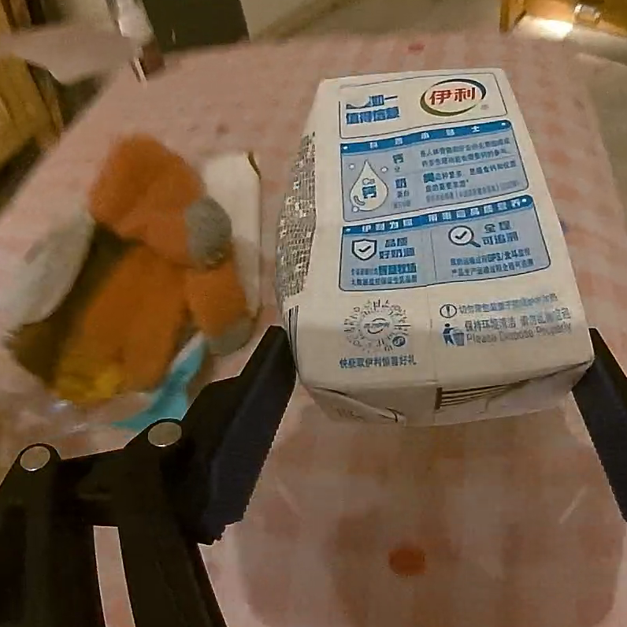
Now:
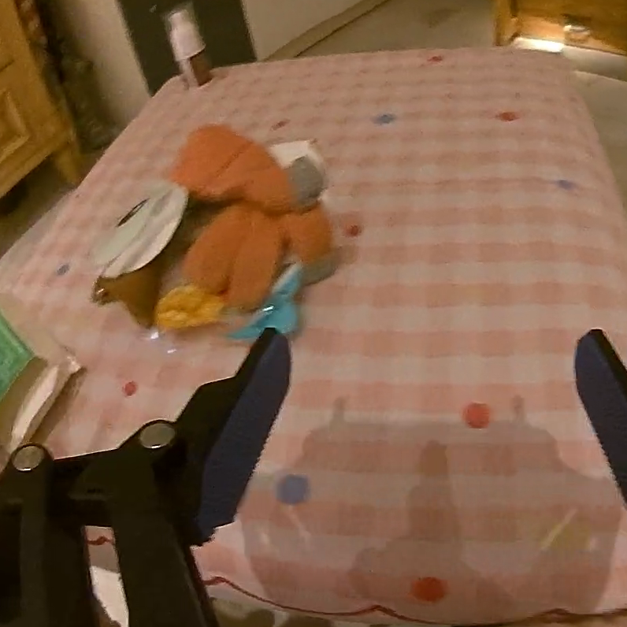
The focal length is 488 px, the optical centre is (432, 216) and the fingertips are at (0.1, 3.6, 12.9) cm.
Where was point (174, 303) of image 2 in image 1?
[73, 368]
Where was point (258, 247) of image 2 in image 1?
[156, 313]
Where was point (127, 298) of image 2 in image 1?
[29, 355]
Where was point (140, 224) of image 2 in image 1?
[44, 266]
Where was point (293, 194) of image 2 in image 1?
[193, 249]
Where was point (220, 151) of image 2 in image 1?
[135, 176]
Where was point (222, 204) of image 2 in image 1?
[130, 245]
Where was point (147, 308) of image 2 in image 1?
[49, 368]
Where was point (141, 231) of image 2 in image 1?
[44, 275]
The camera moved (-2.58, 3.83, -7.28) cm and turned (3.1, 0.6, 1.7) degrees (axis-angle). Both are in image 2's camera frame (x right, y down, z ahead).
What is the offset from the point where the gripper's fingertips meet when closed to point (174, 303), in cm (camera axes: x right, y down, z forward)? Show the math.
Same point in image 1: (73, 368)
Lens distortion: too large to triangulate
Estimated depth ≈ 24.4 cm
Right of the camera ≈ -14.5 cm
Down from the camera ≈ 4.9 cm
From the fingertips = (right, down, depth) - fingertips = (-14.5, 4.9, 24.4) - (0.1, 3.6, 12.9) = (-14.6, 1.3, 11.5) cm
Is that point where the fingertips would close? no
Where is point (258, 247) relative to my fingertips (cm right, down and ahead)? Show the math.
Same point in image 1: (156, 313)
Lens distortion: too large to triangulate
Estimated depth ≈ 25.5 cm
Right of the camera ≈ -9.5 cm
Down from the camera ≈ 1.7 cm
From the fingertips = (right, down, depth) - fingertips = (-9.5, 1.7, 25.5) - (0.1, 3.6, 12.9) = (-9.6, -1.9, 12.6) cm
Is that point where the fingertips would close? no
